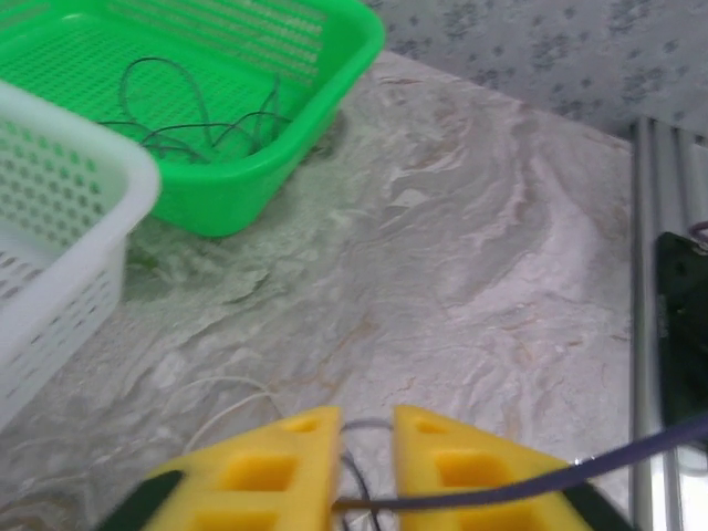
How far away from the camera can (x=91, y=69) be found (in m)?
0.407

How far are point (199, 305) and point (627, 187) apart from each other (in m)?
0.426

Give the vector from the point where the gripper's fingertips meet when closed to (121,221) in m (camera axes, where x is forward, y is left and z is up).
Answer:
(0.098, 0.107, 0.055)

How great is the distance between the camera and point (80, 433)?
0.233 m

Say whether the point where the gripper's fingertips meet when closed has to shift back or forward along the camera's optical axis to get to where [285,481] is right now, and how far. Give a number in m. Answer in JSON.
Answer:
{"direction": "back", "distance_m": 0.022}

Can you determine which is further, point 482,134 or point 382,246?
point 482,134

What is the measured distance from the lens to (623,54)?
49.6 centimetres

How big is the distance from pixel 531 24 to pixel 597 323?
1.231ft

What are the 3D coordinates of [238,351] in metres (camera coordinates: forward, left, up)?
(0.275, 0.077, -0.054)

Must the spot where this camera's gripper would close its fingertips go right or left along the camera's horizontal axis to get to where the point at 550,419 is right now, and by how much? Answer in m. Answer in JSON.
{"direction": "right", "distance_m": 0.123}

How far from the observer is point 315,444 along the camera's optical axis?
0.072 m

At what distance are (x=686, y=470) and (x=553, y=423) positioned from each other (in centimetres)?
8.9

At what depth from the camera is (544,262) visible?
362mm

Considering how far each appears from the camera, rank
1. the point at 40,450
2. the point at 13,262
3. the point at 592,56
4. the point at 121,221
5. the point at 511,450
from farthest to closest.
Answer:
1. the point at 592,56
2. the point at 13,262
3. the point at 40,450
4. the point at 121,221
5. the point at 511,450

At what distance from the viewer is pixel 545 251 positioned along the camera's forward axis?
0.370 m

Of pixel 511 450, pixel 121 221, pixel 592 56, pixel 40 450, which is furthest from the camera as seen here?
pixel 592 56

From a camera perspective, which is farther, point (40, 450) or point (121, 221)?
point (40, 450)

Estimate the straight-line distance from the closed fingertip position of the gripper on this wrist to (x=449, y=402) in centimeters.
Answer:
20.0

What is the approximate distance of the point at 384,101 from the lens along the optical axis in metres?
0.461

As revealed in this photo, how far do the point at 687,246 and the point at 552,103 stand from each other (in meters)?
0.266

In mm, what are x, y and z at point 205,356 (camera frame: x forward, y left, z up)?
(269, 96, -56)

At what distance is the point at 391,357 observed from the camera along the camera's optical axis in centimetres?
28.9

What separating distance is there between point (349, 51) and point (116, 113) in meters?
0.210

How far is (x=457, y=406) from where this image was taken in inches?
10.88

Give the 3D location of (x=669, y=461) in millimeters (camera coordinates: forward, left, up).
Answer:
(278, -201, -127)

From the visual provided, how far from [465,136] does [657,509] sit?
1.132ft

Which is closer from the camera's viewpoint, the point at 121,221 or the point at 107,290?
the point at 121,221
